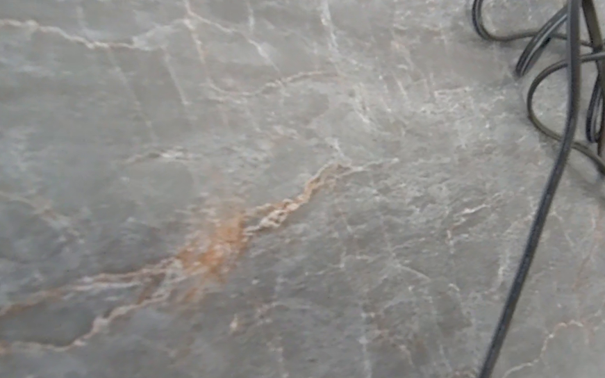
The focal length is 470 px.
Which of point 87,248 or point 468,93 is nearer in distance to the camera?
point 87,248

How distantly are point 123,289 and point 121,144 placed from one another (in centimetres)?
2.9

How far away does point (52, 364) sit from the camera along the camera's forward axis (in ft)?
0.312

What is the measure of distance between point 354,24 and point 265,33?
0.026m

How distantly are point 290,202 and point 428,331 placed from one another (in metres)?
0.048

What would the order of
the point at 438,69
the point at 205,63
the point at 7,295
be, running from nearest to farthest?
the point at 7,295 → the point at 205,63 → the point at 438,69

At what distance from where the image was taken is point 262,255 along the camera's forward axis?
11.1 cm

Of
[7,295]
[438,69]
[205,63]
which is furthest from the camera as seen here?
[438,69]

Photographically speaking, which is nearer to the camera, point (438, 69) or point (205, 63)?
point (205, 63)

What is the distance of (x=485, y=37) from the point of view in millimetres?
146

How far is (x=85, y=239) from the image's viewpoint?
102 millimetres

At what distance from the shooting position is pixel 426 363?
116 millimetres

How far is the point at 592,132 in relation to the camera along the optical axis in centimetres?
15.3

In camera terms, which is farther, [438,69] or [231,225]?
[438,69]

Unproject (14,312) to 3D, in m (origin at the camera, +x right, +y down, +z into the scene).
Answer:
(-0.052, 0.022, 0.096)

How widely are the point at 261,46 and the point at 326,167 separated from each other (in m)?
0.032

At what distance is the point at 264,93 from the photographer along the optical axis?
121 mm

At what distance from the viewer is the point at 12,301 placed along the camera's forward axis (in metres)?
0.096

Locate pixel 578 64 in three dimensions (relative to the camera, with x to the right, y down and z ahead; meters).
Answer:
(0.097, -0.041, 0.154)

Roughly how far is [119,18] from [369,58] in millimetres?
61

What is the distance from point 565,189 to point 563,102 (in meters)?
0.030

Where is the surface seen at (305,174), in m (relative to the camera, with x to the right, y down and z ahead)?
(0.002, -0.003, 0.119)

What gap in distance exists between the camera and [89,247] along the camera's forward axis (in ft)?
0.334
